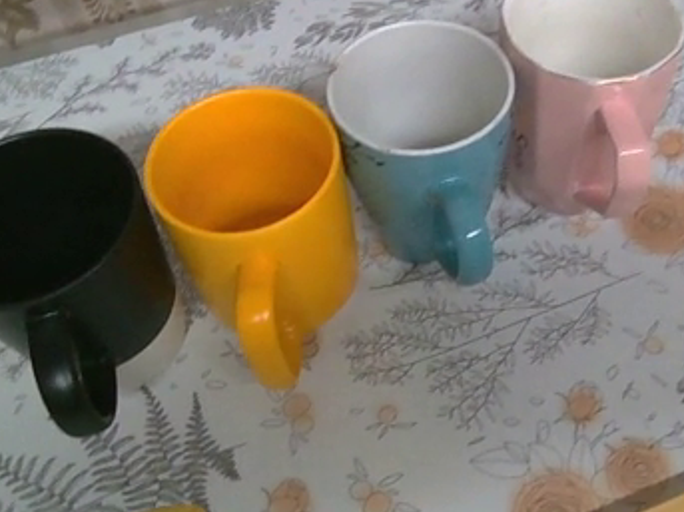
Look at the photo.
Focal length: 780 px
What's the end-to-end length of the orange mug at column 246, row 184, in centimeters? Reply in plain English.
Answer: Looks like 11.6cm.
Can you estimate how wide the orange mug at column 246, row 184 actually is, in centimeters? Reply in plain English.
Answer: I'd put it at 7.4cm.
The orange mug at column 246, row 184 — depth, in centimeters? Reply in plain English.
Answer: It's roughly 36.7cm from the lens.
